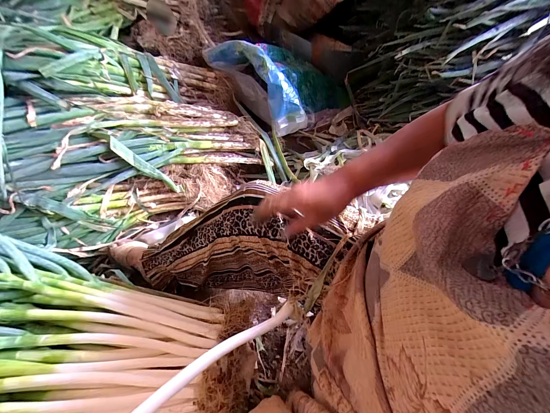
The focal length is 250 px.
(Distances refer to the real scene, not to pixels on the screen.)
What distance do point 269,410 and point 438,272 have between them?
0.35 m

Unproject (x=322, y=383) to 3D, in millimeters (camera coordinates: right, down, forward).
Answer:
(61, 227, 315)

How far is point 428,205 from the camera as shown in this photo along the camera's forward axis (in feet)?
0.59

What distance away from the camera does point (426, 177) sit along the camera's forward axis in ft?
0.81

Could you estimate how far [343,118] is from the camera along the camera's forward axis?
102.6 centimetres

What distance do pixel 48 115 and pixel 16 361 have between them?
0.61 m

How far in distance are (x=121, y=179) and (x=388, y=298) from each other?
2.395 ft

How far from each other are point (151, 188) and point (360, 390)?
2.267 feet

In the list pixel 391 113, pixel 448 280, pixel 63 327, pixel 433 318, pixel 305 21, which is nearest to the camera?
pixel 448 280

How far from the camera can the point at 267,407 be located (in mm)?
375

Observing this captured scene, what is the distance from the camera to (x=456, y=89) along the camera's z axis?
2.467 ft

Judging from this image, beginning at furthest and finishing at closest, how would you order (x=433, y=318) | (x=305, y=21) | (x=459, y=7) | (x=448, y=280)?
(x=305, y=21), (x=459, y=7), (x=433, y=318), (x=448, y=280)

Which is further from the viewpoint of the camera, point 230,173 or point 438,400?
point 230,173

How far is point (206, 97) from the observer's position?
86.5cm

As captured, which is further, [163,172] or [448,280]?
[163,172]

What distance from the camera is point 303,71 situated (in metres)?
0.88

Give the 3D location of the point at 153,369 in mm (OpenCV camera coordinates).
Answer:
(-215, 287, 439)

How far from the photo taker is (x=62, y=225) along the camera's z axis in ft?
2.23

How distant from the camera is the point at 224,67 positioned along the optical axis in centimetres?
91.6

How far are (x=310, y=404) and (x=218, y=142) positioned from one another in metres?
0.68

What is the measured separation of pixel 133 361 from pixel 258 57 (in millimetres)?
799

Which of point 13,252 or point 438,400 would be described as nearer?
point 438,400

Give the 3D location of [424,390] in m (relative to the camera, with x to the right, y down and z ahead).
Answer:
(0.100, 0.123, 0.162)
